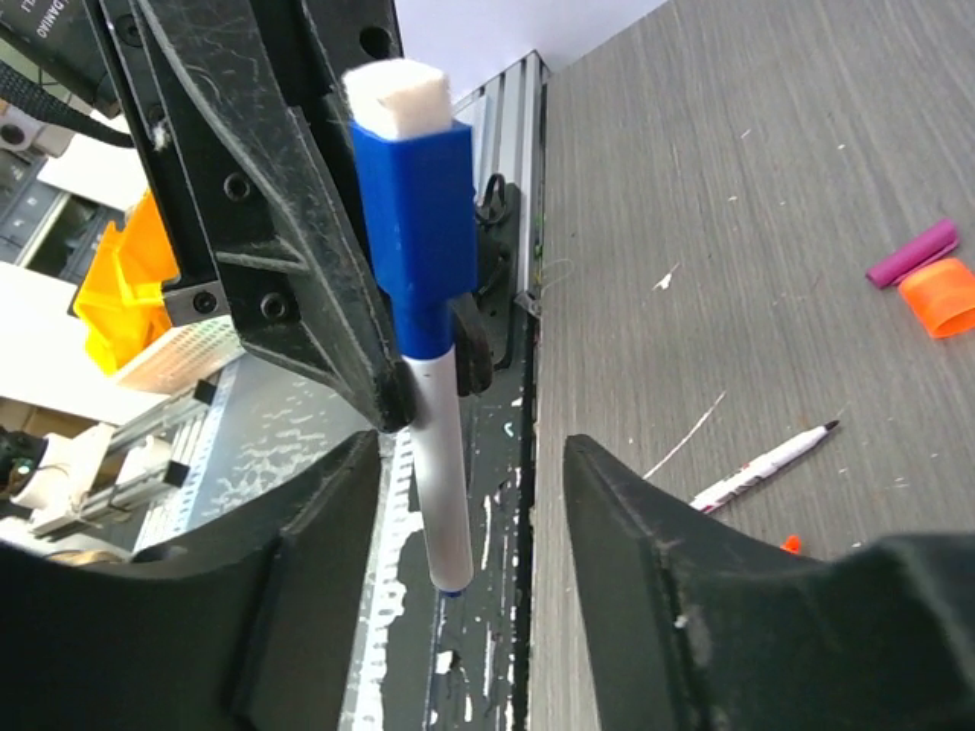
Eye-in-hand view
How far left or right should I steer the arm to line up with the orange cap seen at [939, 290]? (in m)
0.213 m right

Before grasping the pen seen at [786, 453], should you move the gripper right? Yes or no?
yes

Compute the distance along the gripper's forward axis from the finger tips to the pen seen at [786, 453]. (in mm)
74 mm

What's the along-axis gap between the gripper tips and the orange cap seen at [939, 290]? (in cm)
12.1 cm

